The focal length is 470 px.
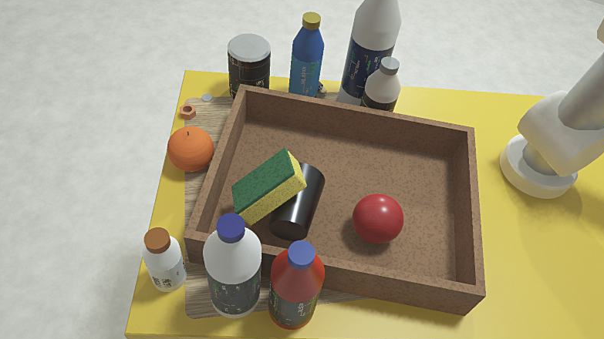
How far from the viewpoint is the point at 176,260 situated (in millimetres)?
592

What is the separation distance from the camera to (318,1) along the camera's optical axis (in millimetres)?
2315

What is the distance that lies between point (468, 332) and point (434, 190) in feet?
0.773

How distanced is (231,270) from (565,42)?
236.5 centimetres

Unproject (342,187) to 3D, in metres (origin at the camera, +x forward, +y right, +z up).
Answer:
(0.771, 0.067, -0.030)

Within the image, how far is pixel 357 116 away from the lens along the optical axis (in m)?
0.789

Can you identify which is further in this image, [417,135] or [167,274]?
[417,135]

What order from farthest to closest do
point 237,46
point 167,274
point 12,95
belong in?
point 12,95, point 237,46, point 167,274

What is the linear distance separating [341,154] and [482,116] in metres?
0.307

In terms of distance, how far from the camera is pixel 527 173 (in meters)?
0.783

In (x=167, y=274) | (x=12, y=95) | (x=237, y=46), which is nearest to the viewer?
(x=167, y=274)

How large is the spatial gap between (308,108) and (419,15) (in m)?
1.765

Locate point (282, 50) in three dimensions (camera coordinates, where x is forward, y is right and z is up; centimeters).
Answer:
(207.1, -8.5, 52.7)

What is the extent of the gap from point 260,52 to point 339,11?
1.619 m

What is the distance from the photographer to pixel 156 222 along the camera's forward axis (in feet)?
2.320

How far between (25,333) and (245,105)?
973 mm

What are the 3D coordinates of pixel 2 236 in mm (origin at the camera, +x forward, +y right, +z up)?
(1435, -914, -204)

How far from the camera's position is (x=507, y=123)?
901 mm

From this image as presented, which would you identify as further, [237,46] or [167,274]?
[237,46]

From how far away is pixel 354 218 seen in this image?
68.4cm

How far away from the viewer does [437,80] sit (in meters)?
2.043

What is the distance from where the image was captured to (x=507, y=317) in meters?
0.664
